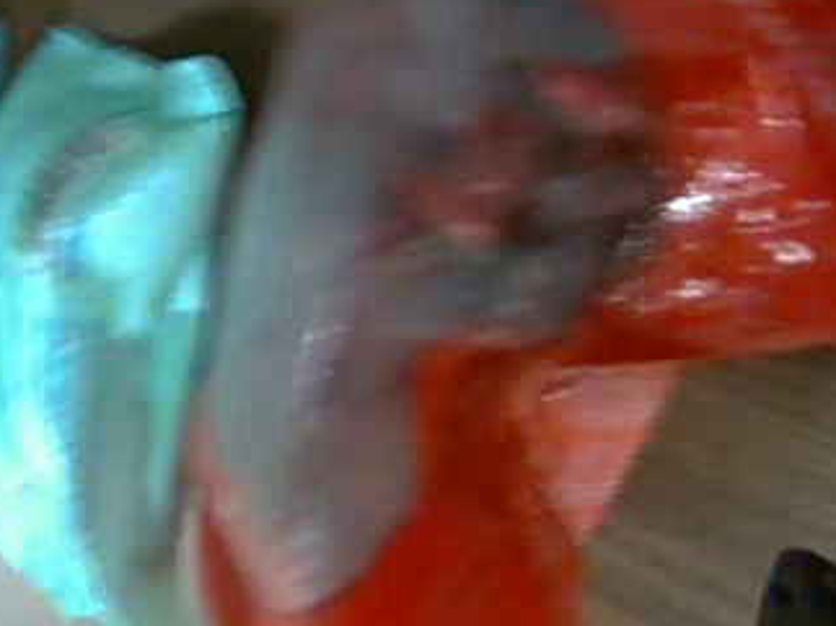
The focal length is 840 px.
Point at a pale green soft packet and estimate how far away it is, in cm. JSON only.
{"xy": [71, 275], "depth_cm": 13.6}
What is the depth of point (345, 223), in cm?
9.7
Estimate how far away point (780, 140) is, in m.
0.070
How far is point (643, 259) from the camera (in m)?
0.078
